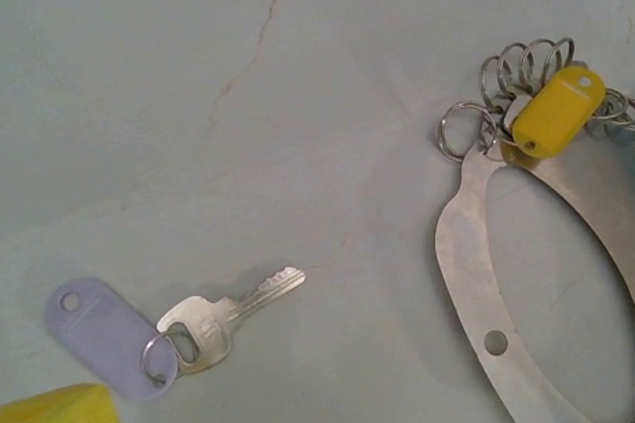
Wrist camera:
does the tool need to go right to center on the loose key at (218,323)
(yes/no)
No.
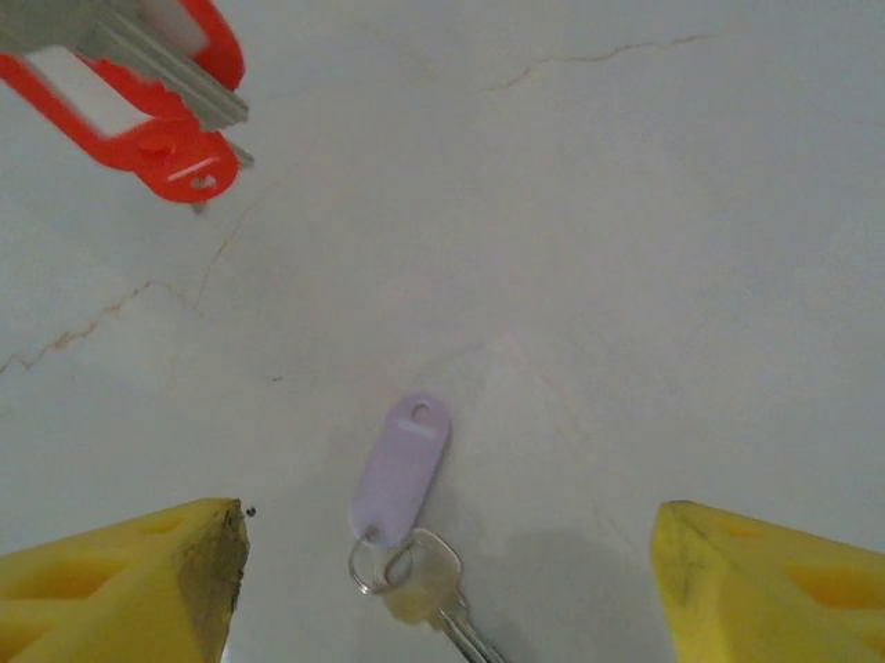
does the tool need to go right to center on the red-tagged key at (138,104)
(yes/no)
No.
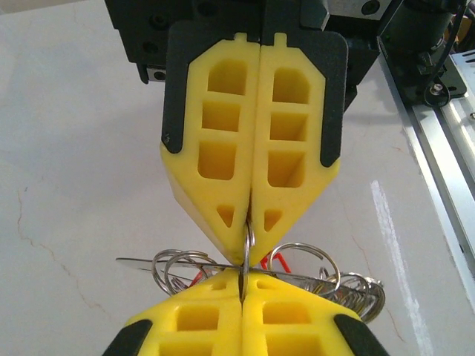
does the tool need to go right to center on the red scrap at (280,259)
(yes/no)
Yes.
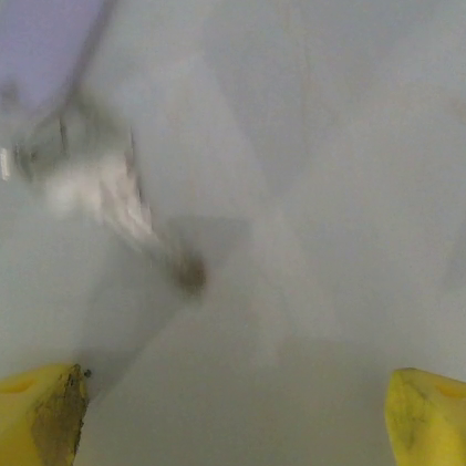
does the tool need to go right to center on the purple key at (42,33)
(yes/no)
No.
